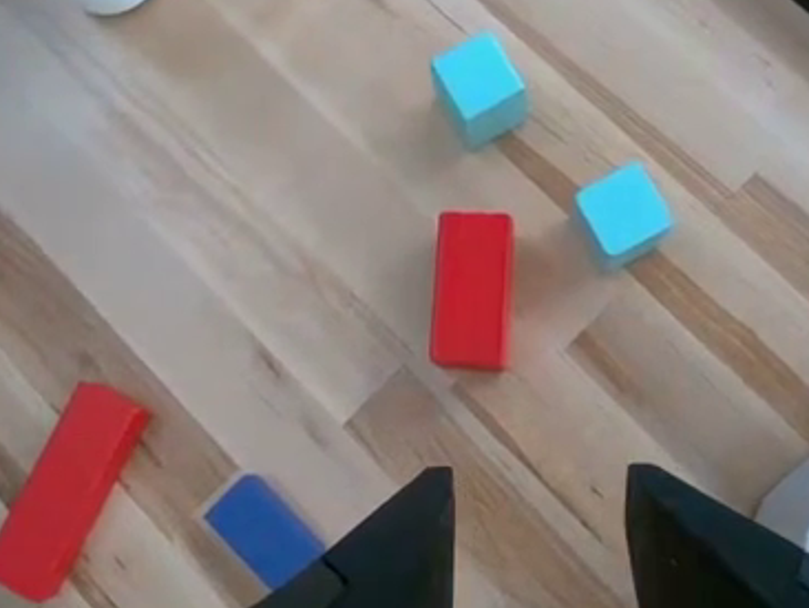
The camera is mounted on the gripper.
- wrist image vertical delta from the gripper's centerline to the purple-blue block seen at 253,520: 106 mm down.
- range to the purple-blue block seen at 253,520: 296 mm.
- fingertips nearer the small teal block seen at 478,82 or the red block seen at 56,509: The small teal block.
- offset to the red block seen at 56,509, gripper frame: 189 mm left / 103 mm down / 162 mm forward.
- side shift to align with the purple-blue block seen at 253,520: 105 mm left.
